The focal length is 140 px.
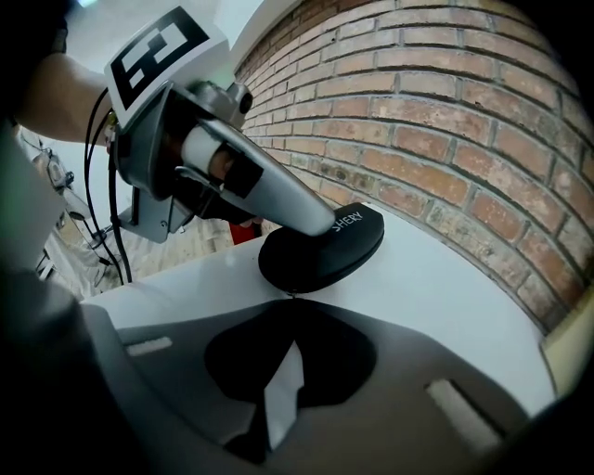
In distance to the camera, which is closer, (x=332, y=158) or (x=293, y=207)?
(x=293, y=207)

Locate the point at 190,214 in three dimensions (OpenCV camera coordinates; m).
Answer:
(-0.079, -0.014, 0.090)

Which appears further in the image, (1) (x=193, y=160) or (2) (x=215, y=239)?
(2) (x=215, y=239)

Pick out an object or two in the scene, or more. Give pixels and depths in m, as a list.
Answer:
- case [326,256]: 0.105 m

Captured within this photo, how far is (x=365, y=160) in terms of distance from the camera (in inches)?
11.39

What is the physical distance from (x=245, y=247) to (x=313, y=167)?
378mm

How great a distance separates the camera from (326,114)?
0.323 m

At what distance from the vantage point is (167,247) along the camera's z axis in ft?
4.043

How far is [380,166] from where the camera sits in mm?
264

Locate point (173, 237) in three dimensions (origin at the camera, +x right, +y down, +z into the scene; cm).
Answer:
(-147.8, 4.9, 136.2)

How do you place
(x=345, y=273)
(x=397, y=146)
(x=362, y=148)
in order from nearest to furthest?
1. (x=345, y=273)
2. (x=397, y=146)
3. (x=362, y=148)

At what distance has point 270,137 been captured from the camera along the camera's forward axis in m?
0.600

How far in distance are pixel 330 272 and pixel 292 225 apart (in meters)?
0.046

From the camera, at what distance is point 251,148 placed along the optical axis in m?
0.057

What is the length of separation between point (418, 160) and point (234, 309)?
36.0 centimetres

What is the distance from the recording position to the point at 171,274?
12.6 centimetres

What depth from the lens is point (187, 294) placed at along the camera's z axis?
0.113m

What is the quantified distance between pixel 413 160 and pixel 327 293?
0.286m
